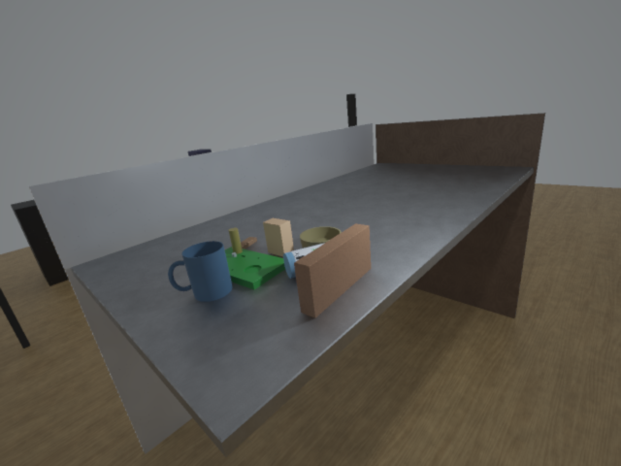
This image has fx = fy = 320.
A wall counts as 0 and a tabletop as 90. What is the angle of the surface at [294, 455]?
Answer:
90 degrees.
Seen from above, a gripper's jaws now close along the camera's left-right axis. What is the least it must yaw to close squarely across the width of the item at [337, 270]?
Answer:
40 degrees.
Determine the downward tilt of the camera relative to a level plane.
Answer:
21 degrees.
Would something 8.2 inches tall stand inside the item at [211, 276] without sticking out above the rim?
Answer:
Nope.
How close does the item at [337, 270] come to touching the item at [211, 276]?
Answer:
7.3 inches.
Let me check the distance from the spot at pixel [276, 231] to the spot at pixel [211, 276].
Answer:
8.7 inches.
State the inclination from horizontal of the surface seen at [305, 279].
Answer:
90 degrees.
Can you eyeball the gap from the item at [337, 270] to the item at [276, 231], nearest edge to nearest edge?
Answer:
7.6 inches.
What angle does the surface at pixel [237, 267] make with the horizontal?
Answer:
0 degrees.
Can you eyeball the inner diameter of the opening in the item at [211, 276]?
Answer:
3.2 inches.
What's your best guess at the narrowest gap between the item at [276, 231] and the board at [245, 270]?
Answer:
1.3 inches.
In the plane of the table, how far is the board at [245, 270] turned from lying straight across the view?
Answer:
37 degrees.
